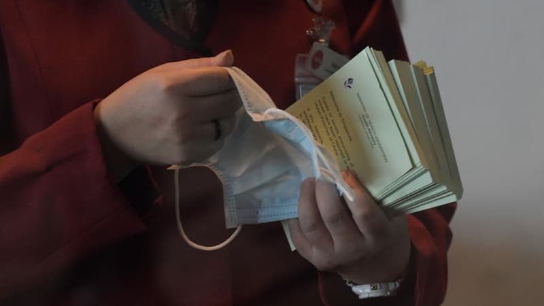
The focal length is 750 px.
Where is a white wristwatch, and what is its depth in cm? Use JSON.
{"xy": [375, 289], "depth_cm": 64.5}
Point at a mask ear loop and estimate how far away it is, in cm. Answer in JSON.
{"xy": [183, 231], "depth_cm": 61.2}
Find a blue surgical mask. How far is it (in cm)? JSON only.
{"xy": [264, 162], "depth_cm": 58.2}
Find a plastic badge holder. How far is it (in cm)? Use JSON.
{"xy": [303, 77], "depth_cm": 64.3}
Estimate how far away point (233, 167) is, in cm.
58.8
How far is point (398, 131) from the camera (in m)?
0.534
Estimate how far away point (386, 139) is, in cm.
54.0
